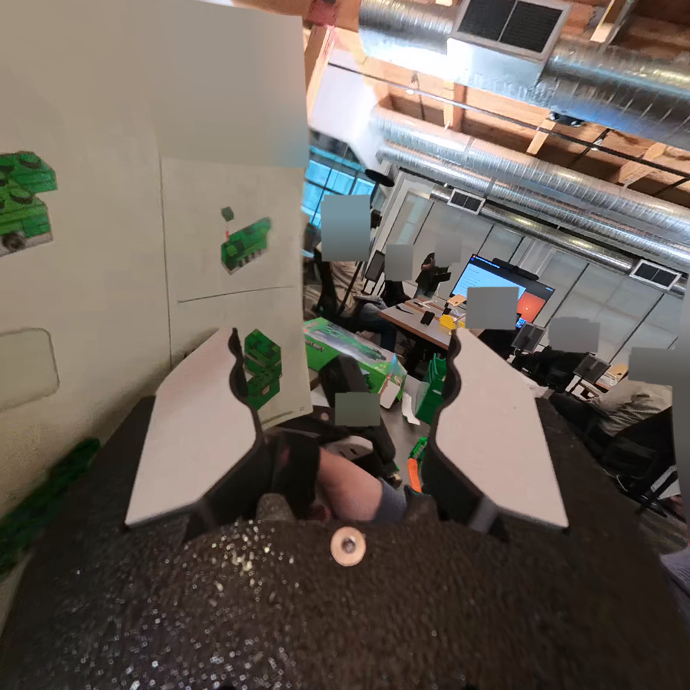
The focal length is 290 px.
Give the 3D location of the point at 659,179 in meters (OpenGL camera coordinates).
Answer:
(4.286, 2.254, -3.943)

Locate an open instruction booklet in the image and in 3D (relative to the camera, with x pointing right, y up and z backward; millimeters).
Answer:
[149, 187], at (-63, 51, -94)

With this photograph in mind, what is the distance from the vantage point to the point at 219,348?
0.346ft

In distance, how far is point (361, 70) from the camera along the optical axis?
4002 mm

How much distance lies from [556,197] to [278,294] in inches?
217.67

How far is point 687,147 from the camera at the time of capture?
2.093 metres

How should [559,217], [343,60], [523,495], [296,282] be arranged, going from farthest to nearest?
[559,217] > [343,60] > [296,282] > [523,495]

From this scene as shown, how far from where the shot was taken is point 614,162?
13.275 feet

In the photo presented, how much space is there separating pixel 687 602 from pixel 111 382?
0.490 meters

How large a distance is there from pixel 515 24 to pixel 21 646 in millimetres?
3143

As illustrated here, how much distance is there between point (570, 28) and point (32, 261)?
410.2 centimetres

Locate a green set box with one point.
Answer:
(347,354)

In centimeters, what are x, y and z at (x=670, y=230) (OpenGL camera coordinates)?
(424.5, 149.5, -378.1)

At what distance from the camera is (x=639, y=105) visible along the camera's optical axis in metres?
1.975

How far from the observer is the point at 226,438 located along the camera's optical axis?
73mm

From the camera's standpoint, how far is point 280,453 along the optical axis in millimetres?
187

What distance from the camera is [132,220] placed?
0.300ft

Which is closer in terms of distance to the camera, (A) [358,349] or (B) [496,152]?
(A) [358,349]

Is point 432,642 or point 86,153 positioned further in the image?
point 86,153
